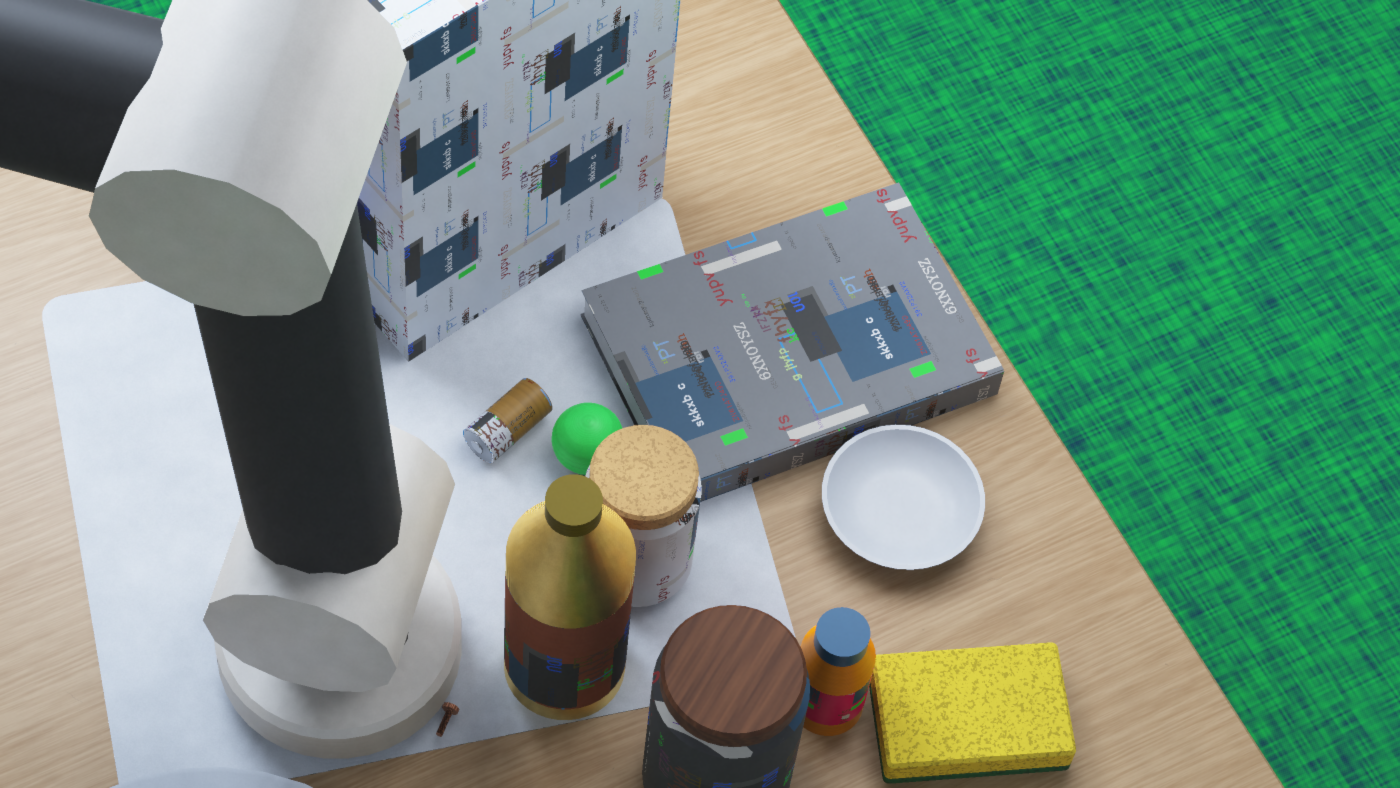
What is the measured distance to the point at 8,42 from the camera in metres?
1.31

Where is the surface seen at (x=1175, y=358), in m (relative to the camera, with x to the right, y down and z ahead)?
(0.442, -0.033, 2.836)

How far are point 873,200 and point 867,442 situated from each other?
0.17 metres

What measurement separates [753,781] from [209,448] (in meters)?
0.41

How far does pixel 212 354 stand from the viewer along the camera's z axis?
1419 mm

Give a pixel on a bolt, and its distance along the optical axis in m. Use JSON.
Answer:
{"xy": [447, 716], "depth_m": 1.720}

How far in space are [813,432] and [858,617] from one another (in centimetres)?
16.5

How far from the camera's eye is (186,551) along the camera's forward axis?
1769 millimetres

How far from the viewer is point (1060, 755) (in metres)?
1.71

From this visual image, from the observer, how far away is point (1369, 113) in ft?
9.82

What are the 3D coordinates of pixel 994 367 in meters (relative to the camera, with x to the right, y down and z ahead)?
(0.177, -0.016, 1.833)

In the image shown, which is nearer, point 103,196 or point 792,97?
point 103,196

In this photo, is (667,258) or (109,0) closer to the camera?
(667,258)

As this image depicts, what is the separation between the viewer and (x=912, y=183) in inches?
114.84

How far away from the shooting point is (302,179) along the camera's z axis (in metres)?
1.26

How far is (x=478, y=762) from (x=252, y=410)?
1.152ft

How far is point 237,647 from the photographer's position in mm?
1632

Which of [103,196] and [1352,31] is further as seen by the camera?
[1352,31]

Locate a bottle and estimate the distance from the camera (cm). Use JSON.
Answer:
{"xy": [837, 670], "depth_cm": 167.4}
